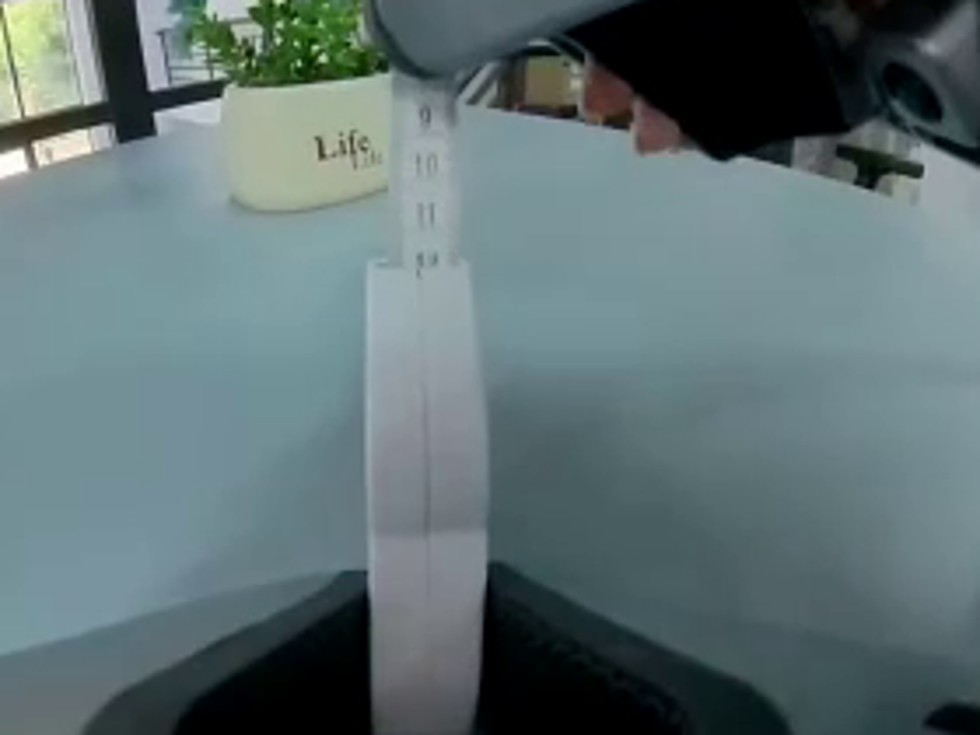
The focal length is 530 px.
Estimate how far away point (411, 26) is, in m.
0.081
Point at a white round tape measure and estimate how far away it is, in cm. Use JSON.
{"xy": [428, 470], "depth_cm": 9.4}
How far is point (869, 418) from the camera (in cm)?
15.1
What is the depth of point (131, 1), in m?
0.585
